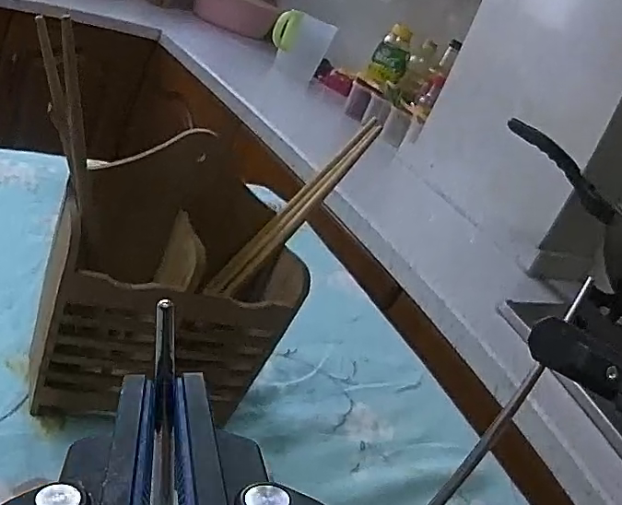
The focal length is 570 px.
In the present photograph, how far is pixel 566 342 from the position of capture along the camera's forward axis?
0.203 meters

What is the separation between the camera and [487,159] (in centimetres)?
95.0

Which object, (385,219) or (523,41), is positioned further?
(523,41)

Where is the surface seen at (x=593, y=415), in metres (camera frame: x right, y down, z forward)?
(0.324, 0.172, 0.558)

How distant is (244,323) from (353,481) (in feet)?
0.538

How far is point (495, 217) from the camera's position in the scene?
3.053 feet

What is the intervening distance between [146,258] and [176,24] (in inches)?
47.48

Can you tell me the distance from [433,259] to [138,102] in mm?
878

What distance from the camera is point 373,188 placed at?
851 mm

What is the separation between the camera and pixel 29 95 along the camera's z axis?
1.150 meters

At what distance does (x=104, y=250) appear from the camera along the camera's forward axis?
1.067ft

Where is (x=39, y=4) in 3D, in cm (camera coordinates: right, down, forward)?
(-55.9, -54.6, 104.2)

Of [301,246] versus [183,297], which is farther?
[301,246]

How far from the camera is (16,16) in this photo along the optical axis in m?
1.028

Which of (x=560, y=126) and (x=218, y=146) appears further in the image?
(x=560, y=126)

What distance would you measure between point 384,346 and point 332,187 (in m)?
0.272

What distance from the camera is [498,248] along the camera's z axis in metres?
0.910

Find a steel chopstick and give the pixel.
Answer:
(161, 470)

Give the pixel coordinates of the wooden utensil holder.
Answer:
(174,322)
